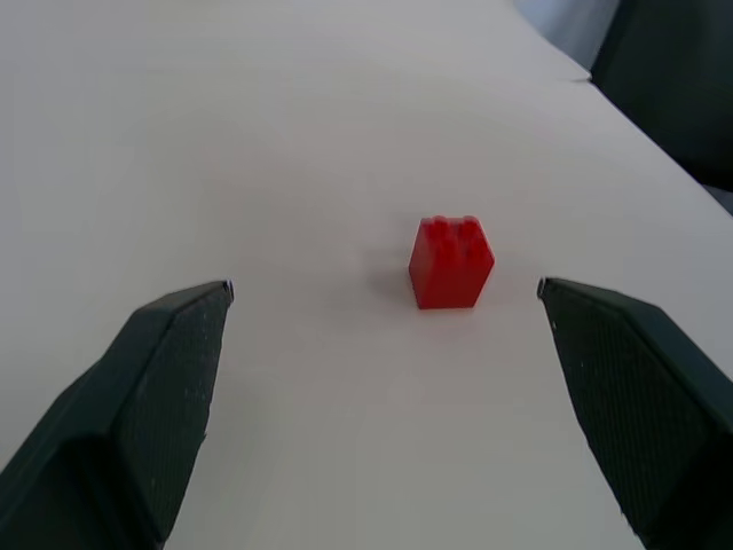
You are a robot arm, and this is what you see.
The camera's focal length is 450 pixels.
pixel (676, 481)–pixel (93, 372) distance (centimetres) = 8
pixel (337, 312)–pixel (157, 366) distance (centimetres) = 15
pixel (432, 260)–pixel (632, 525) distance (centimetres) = 14
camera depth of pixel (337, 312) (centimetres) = 22
